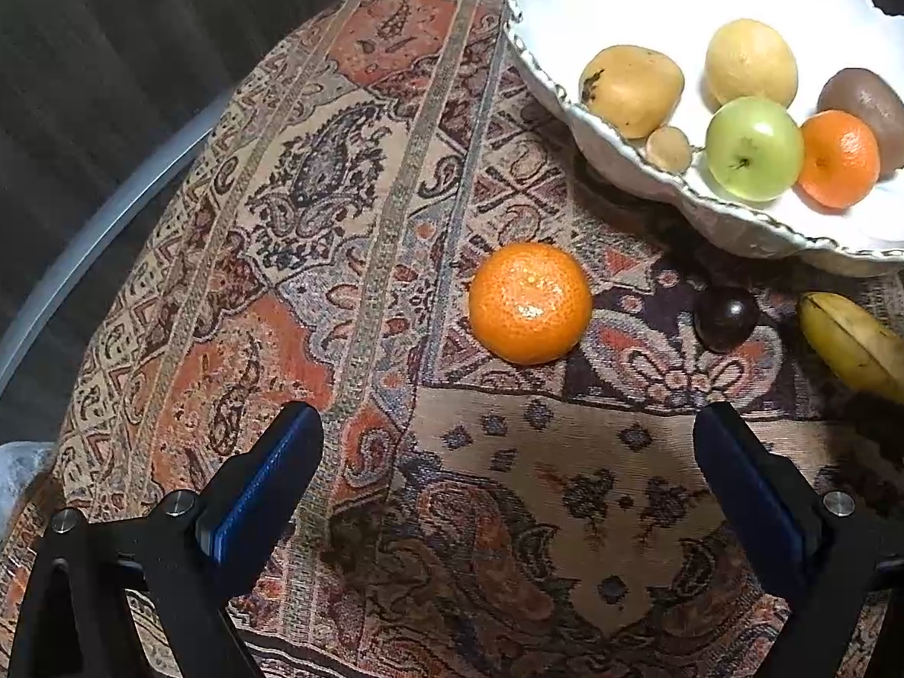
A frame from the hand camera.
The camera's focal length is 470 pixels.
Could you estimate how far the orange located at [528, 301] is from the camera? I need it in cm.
~16.0 cm

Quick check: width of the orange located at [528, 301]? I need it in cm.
~4.4 cm

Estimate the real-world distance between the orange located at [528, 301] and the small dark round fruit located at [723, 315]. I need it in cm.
~7.6 cm

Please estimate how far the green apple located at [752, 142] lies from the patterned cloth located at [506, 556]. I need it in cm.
~19.0 cm

